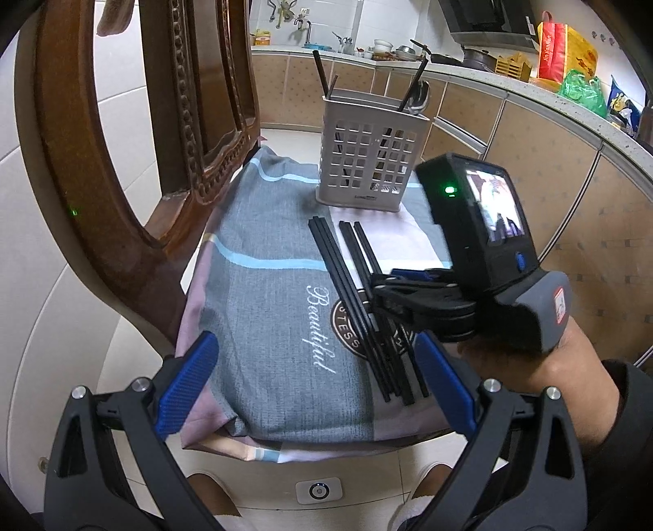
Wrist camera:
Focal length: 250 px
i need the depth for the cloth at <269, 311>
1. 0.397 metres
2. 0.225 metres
2. 0.225 metres
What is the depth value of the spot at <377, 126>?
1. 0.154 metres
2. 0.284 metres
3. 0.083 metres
2. 0.284 metres
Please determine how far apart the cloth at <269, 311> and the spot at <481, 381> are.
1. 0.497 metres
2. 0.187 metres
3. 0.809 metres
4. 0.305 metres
2. 0.187 metres
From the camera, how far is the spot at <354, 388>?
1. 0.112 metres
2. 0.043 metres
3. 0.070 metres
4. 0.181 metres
4. 0.181 metres
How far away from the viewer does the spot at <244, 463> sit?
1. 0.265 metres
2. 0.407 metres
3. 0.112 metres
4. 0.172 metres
2. 0.407 metres
